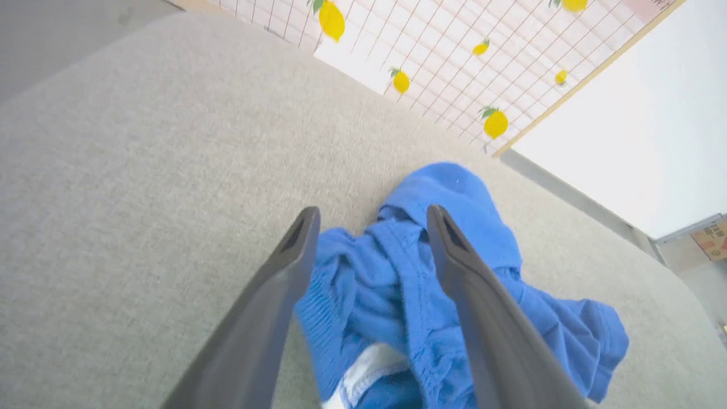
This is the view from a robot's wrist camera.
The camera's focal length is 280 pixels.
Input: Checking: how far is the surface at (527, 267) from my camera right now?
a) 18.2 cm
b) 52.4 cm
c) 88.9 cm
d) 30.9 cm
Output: d
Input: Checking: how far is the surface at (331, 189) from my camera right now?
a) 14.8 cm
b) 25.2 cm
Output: b
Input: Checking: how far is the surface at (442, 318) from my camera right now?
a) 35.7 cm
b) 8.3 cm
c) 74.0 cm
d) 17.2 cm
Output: d
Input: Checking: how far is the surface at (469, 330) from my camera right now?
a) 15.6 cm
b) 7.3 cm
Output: b
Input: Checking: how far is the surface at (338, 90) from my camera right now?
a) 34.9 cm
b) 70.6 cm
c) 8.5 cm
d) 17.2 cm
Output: a
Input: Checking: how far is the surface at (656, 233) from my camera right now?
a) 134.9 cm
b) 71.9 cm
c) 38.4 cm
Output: a
